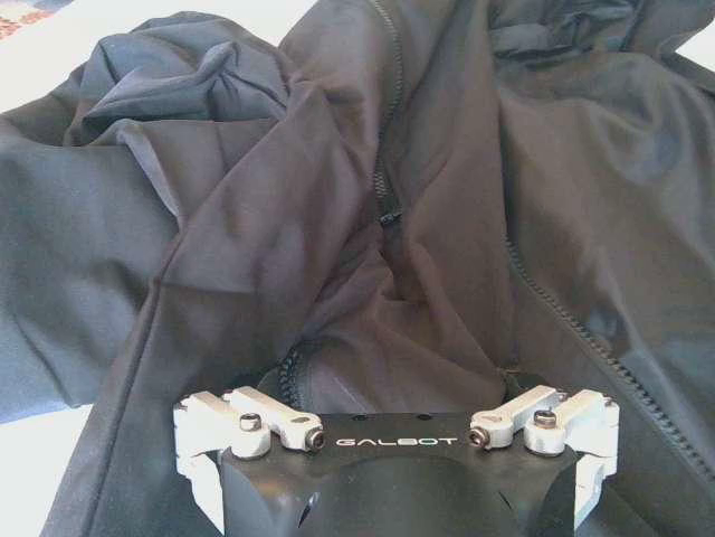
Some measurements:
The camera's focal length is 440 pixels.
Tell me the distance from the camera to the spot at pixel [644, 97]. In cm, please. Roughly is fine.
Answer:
28 cm from the camera.
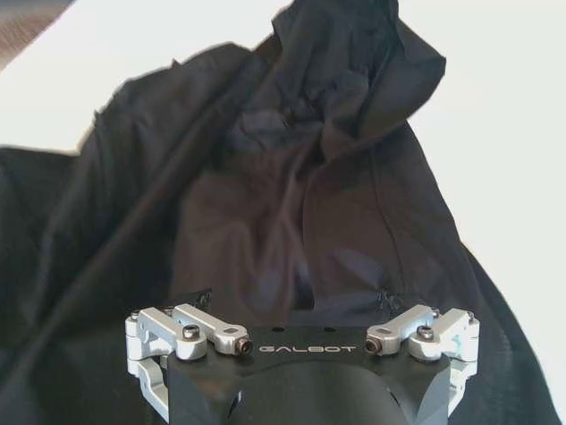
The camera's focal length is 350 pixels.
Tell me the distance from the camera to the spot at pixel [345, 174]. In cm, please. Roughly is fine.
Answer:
30 cm from the camera.
